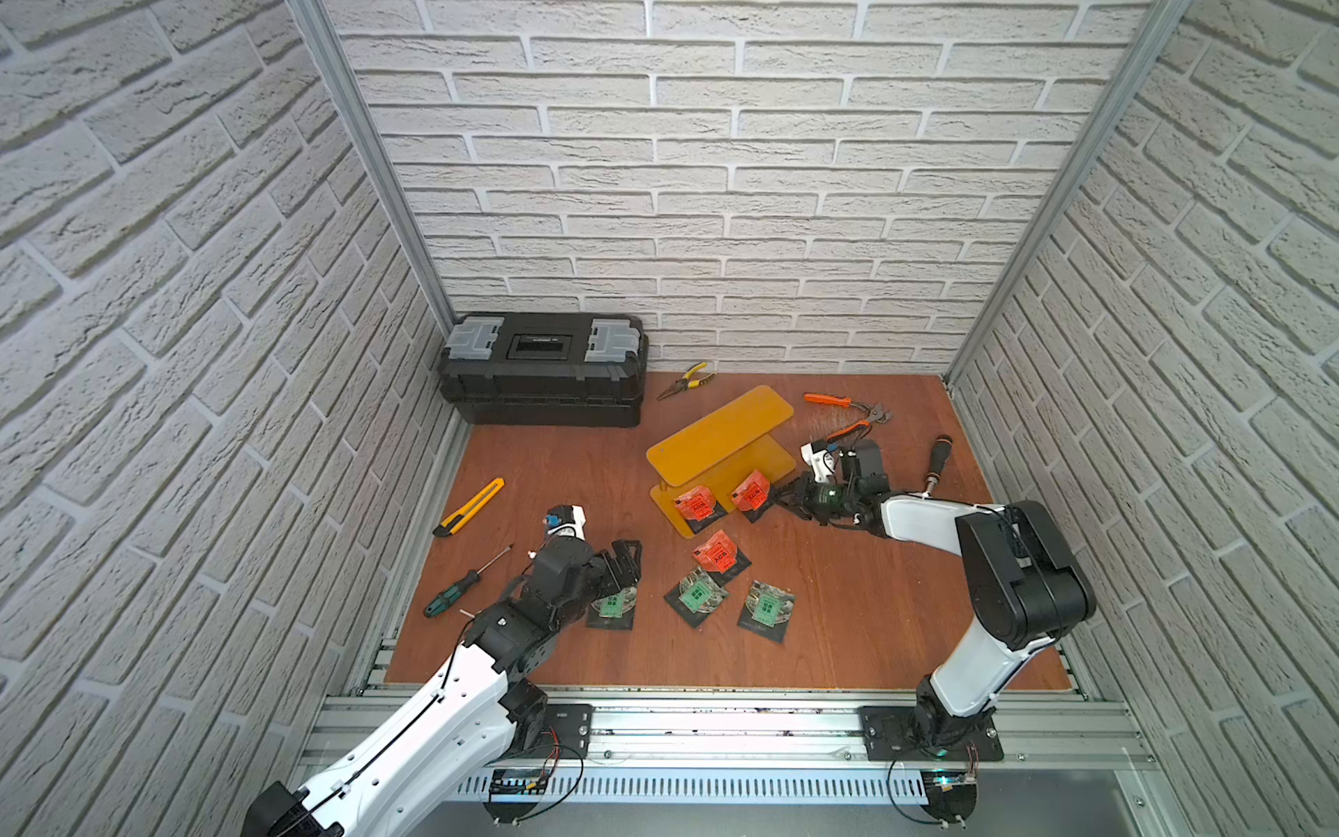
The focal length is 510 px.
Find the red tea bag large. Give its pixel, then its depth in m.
(697, 506), 0.988 m
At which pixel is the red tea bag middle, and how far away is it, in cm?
(718, 556), 93.3 cm
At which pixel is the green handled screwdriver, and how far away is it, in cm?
(448, 594), 86.5 cm
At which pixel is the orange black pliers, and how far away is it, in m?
(876, 413), 1.148 m
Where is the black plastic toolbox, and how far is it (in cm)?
(496, 370), 100.0 cm
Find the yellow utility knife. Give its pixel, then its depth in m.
(458, 518), 0.969 m
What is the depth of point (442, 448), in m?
1.14
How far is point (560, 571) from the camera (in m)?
0.59
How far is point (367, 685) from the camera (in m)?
0.82
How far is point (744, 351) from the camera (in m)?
1.22
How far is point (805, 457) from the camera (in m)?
0.93
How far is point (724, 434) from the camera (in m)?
0.94
